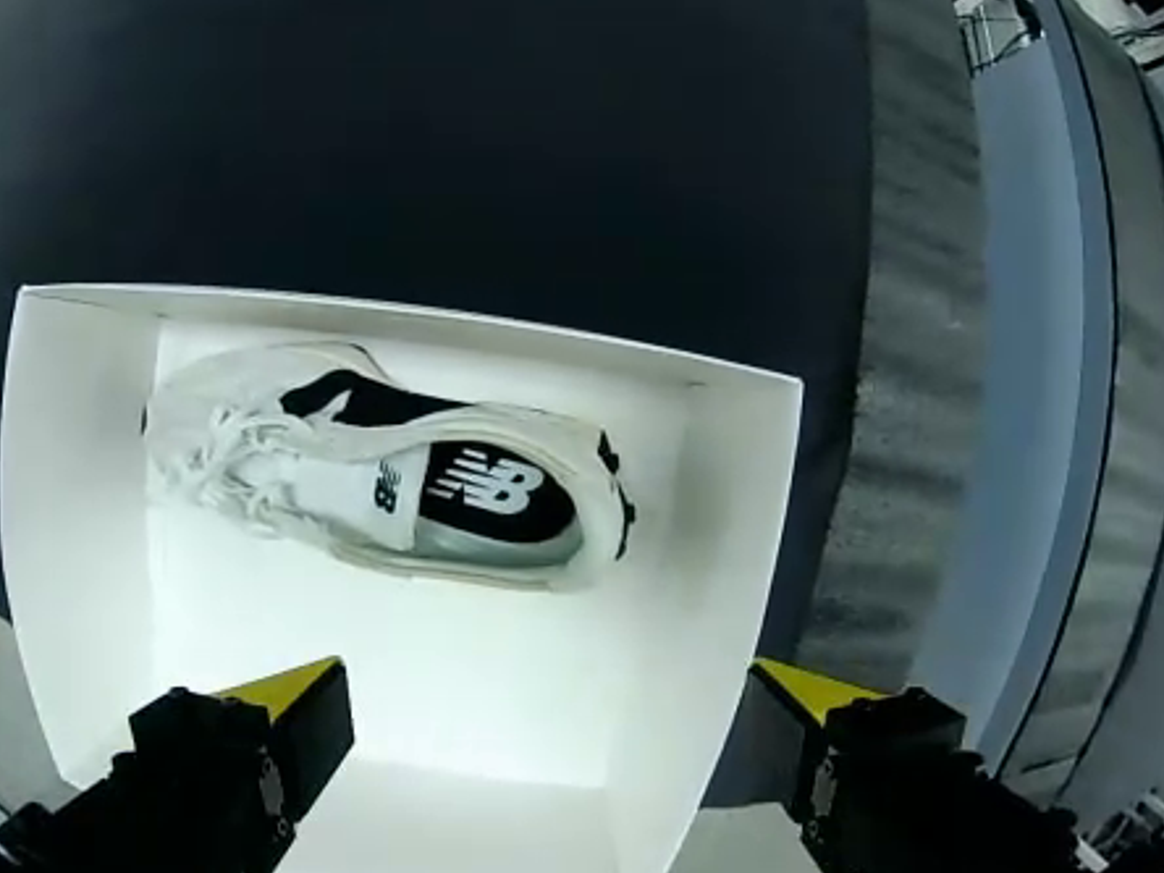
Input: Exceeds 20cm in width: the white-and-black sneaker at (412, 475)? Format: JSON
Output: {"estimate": false}
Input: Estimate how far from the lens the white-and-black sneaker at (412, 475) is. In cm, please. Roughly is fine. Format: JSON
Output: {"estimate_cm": 25}
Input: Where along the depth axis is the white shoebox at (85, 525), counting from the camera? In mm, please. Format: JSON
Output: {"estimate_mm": 259}
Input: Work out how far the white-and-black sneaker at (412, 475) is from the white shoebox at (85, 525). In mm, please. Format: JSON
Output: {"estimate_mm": 237}
